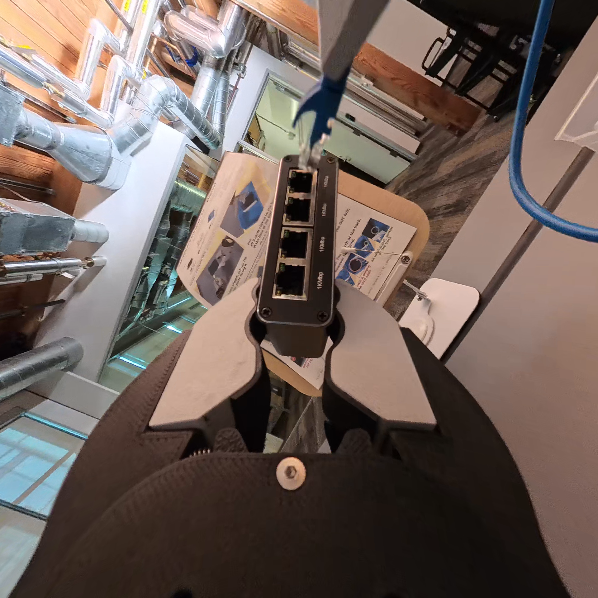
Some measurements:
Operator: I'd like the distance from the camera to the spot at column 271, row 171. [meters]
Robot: 0.417 m
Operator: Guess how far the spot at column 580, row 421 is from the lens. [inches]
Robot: 8.4 in
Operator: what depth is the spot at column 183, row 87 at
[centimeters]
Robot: 337.7 cm
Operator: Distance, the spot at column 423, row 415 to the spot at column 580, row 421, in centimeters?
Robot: 26.7 cm
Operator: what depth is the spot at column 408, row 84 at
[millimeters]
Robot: 2297 mm
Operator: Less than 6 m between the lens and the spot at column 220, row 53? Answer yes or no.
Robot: Yes
